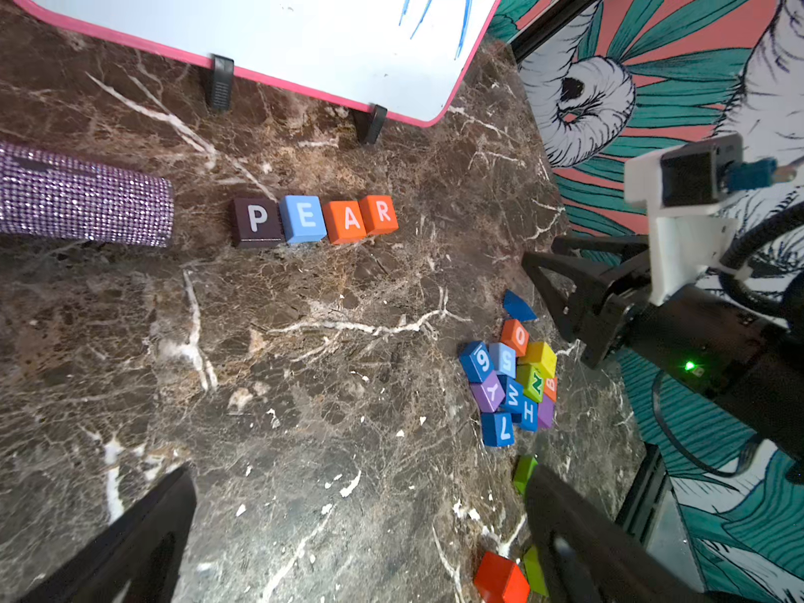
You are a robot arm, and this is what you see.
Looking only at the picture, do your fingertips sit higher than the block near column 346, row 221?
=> no
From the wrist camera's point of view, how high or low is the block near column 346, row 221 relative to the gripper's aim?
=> up by 0.012 meters
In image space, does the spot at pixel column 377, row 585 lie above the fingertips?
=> no
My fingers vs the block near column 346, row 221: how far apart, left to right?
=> left by 0.009 meters
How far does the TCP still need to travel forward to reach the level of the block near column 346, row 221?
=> approx. 0.210 meters
